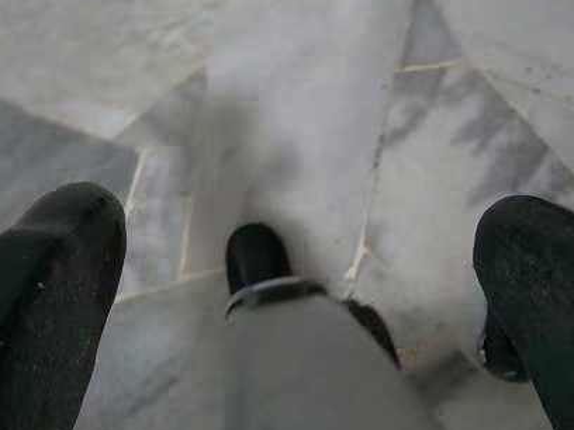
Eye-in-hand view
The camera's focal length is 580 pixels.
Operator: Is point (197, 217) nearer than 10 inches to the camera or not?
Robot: Nope
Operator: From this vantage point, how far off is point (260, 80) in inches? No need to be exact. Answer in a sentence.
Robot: The depth is 25 inches.
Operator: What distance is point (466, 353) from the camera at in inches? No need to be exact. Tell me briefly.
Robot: Estimated at 27 inches.
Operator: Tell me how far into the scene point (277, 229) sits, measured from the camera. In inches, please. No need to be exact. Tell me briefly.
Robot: About 26 inches.
